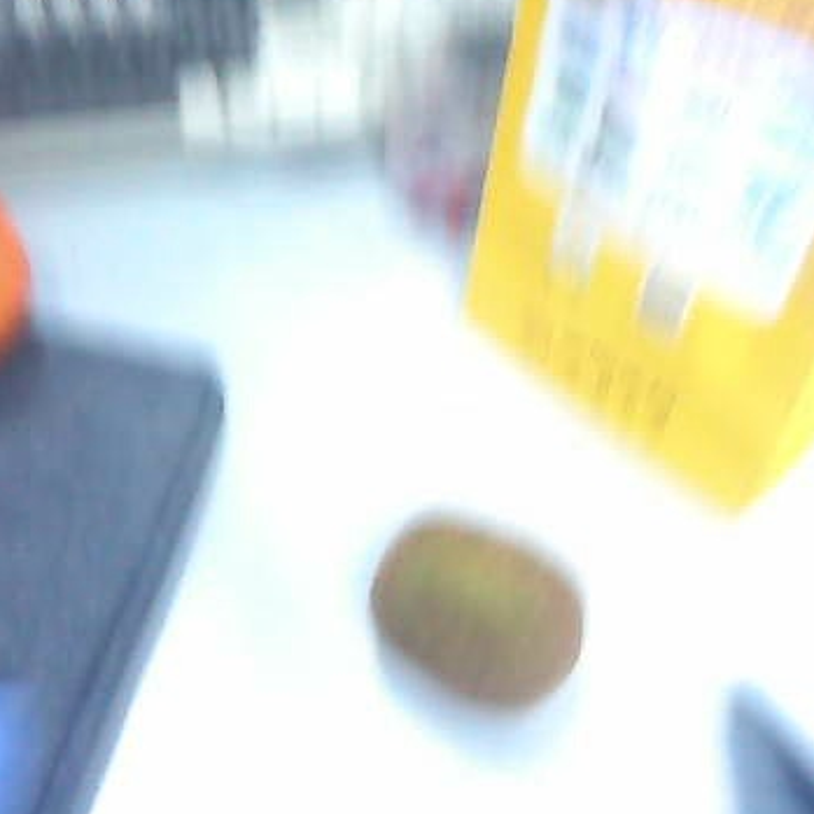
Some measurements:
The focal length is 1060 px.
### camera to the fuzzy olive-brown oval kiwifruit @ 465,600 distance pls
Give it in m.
about 0.325 m

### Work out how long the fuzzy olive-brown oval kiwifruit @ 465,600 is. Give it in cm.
about 6.8 cm

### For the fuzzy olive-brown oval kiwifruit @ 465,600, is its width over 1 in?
yes

